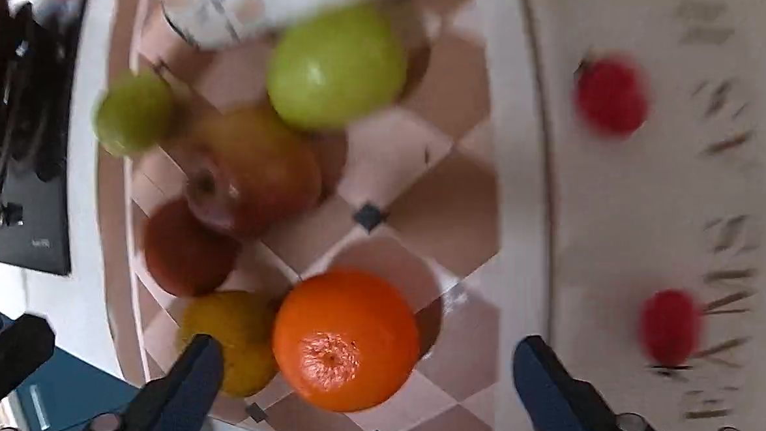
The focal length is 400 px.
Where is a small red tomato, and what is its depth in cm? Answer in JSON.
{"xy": [671, 317], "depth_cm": 12.3}
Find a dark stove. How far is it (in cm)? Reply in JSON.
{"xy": [38, 232], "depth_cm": 37.4}
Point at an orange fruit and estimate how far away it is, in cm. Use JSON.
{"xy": [345, 338], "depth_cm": 15.3}
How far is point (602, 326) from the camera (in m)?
0.15
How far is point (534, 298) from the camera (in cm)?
16.7
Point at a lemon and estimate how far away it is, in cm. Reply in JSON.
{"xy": [237, 317], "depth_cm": 18.7}
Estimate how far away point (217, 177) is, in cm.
16.1
